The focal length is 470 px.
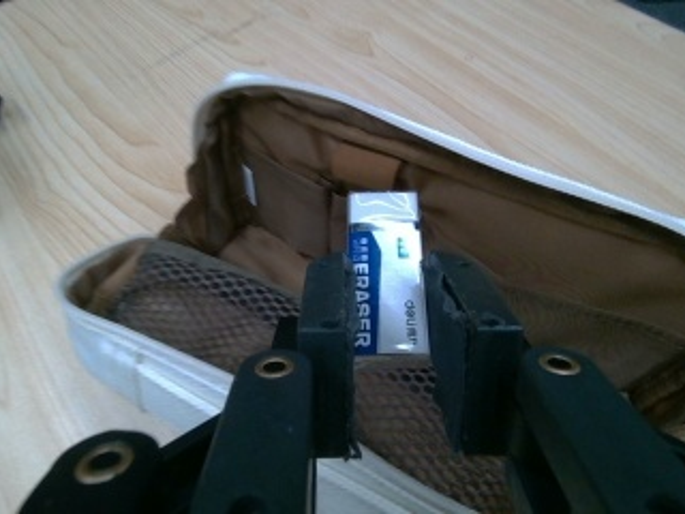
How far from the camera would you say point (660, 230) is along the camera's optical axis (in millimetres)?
134

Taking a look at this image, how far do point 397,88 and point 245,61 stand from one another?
0.112 meters

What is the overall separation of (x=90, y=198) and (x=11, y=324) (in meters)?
0.081

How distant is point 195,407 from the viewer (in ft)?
0.439

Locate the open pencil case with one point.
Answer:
[643,230]

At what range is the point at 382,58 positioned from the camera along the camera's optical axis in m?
0.331

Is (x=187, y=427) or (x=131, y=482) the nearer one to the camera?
(x=131, y=482)

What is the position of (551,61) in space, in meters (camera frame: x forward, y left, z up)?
(0.326, -0.148, 0.139)

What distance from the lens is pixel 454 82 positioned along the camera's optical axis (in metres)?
0.317

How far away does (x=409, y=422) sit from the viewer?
0.442 ft

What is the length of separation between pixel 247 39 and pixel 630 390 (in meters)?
0.327

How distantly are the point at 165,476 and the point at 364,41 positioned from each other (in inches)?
13.38

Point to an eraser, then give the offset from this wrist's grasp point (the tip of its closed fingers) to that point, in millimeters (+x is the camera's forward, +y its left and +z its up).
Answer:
(386, 281), offset (-4, 0, 1)

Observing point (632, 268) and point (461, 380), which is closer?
point (461, 380)

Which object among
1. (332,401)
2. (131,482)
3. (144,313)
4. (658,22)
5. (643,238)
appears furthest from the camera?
(658,22)

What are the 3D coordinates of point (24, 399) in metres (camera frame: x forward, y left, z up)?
(0.214, 0.146, -0.065)

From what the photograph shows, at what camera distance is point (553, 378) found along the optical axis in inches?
2.57

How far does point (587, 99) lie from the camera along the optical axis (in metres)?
0.305

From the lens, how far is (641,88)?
0.309 meters
